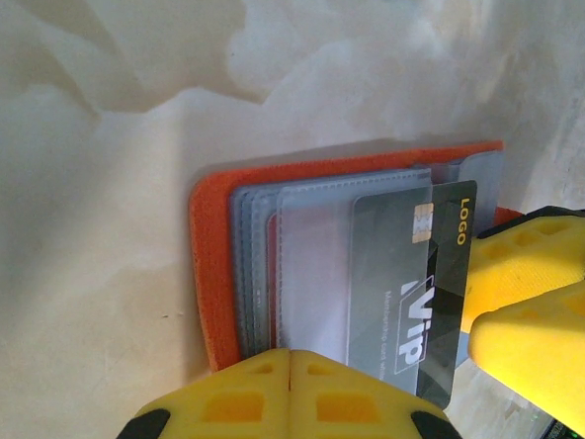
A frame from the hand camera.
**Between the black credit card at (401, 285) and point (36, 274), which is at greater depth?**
The black credit card at (401, 285)

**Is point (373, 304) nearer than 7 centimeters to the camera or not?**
No

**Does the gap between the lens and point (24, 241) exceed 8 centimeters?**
No

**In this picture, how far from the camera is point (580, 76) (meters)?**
0.231 meters

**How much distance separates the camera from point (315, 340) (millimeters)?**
94 millimeters

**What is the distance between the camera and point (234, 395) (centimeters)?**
7.0 centimeters

